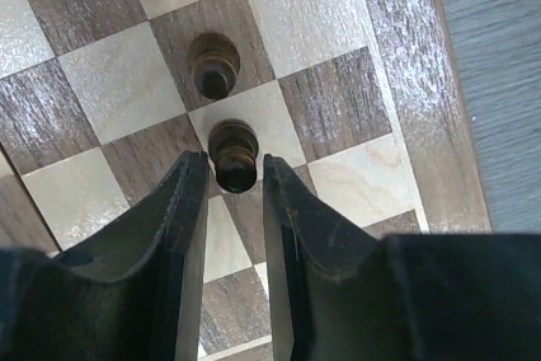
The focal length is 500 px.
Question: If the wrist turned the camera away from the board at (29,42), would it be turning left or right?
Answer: right

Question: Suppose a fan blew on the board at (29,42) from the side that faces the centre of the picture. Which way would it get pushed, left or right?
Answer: left

